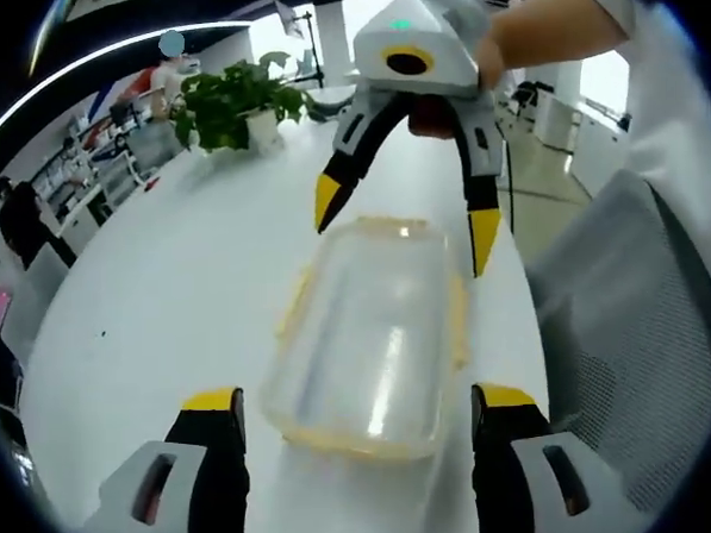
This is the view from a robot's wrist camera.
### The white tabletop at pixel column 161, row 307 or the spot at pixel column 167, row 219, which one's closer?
The white tabletop at pixel column 161, row 307.

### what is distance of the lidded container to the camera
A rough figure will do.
About 23 centimeters.

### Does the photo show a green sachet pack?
No.

